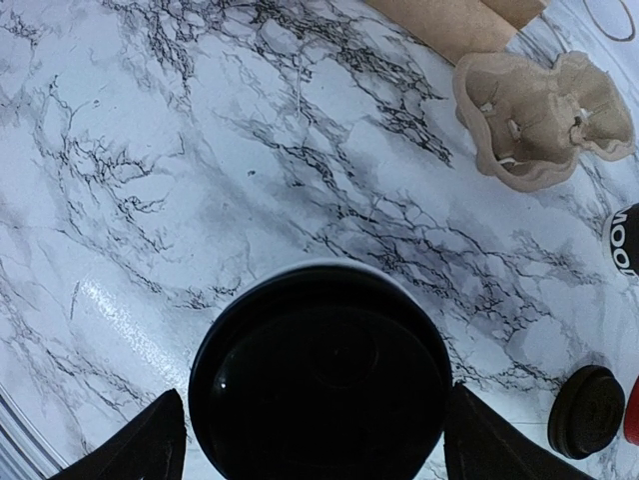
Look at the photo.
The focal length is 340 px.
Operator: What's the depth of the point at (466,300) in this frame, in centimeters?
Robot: 22.8 centimeters
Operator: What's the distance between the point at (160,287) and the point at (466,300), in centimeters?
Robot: 21.3 centimeters
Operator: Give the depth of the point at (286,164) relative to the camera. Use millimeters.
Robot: 228 millimeters
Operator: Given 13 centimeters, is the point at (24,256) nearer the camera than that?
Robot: No
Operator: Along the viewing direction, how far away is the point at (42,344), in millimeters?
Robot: 199 millimeters
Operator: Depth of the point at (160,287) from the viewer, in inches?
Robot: 8.4 inches
